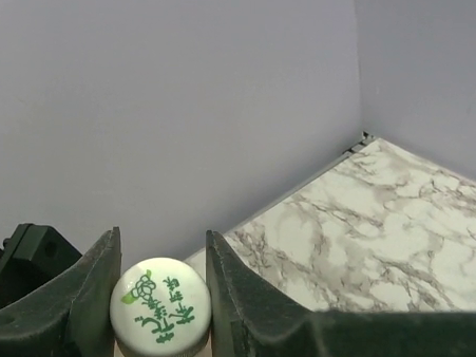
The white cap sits 3.6 cm from the gripper's fingertips.
